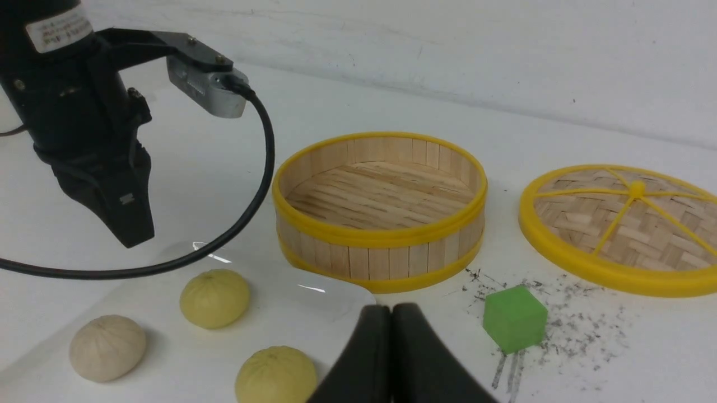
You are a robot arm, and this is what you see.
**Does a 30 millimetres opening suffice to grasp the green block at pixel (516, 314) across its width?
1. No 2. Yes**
1. No

